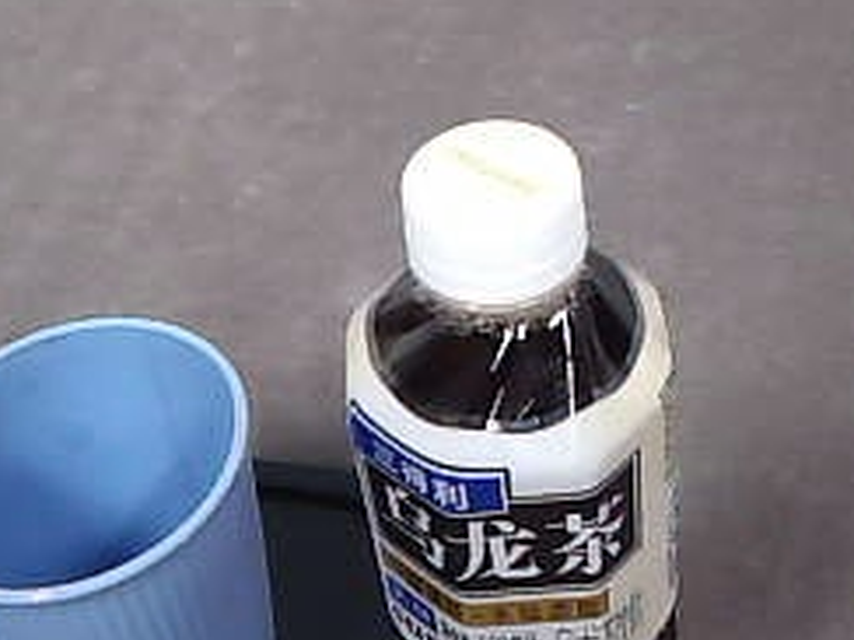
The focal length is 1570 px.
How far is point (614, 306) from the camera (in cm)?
28.0
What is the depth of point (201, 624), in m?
0.358
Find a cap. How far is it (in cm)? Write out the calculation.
Location: (491, 194)
Endpoints: (495, 120), (495, 306)
Size in pixels = 306 - 120 = 186 px
Real size ≈ 3.3 cm
Depth = focal length × real size / size in pixels = 1570 × 3.3 / 186 = 27.9 cm
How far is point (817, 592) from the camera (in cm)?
43.7
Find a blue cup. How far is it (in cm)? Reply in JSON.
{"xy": [71, 491], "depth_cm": 40.9}
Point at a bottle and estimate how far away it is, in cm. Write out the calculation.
Location: (512, 354)
Endpoints: (373, 524), (674, 514)
Size in pixels = √((674 - 373)² + (524 - 514)²) = 301 px
Real size ≈ 5.6 cm
Depth = focal length × real size / size in pixels = 1570 × 5.6 / 301 = 29.2 cm
